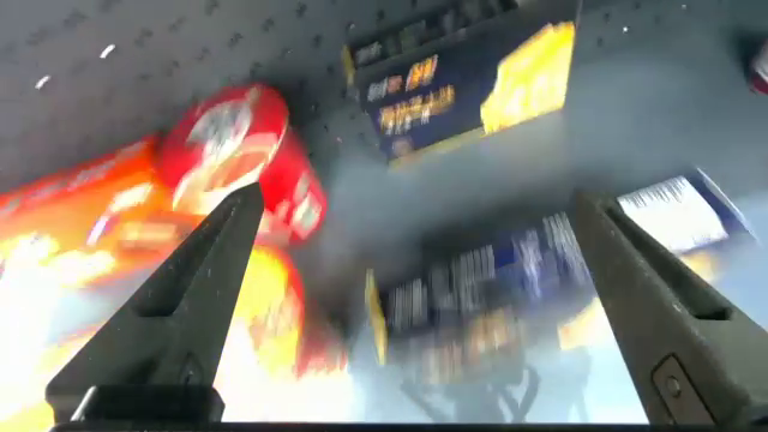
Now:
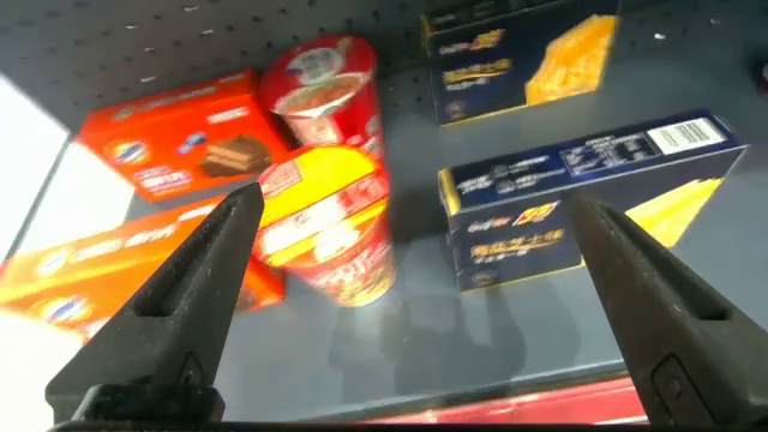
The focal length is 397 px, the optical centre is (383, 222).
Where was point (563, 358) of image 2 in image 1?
out of view
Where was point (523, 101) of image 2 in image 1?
[479, 126]
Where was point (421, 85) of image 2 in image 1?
[360, 123]
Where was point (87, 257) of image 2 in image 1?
out of view
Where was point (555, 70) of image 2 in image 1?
[512, 89]
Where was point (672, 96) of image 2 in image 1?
[651, 102]
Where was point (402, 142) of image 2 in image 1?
[348, 188]
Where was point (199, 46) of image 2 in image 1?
[83, 118]
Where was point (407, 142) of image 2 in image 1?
[353, 187]
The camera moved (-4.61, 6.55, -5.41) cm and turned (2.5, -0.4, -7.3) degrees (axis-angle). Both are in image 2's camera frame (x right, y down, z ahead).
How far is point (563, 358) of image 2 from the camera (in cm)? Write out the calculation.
Match in image 1: out of view, so can't triangulate
Depth ≈ 26.9 cm
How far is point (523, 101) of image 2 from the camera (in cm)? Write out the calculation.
Match in image 1: (479, 126)
Lens distortion: small
Without the rotation = (479, 126) rotated by (-2.5, 0.4, 7.3) degrees = (491, 157)
Disparity in y = 157 - 101 = 56 px
Pixels from centre = 157 - 222 = -65 px
Depth = (focal length * move down - pixels from centre * move ahead) / disparity = (397 * 6.55 - (-65) * (-5.41)) / 56 = (2600.35 - 351.65) / 56 = 2248.7 / 56 = 40.2 cm
